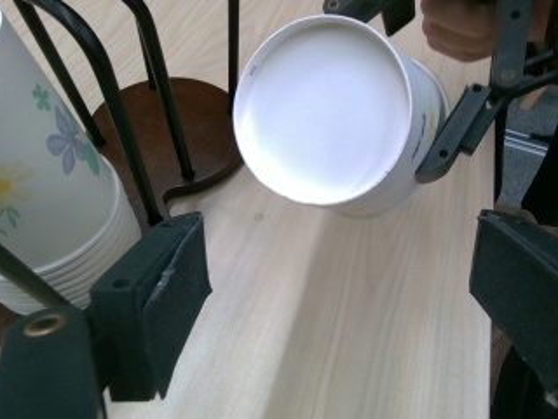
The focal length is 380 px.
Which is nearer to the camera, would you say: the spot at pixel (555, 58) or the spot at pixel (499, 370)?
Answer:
The spot at pixel (555, 58)
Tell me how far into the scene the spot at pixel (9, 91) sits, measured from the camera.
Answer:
Around 0.114 m
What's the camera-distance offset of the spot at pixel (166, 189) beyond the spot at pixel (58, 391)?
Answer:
Around 0.186 m
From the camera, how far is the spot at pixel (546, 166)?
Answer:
Around 0.422 m
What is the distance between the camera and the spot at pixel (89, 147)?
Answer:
Around 0.157 m
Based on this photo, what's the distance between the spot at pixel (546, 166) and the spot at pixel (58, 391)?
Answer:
Around 0.512 m
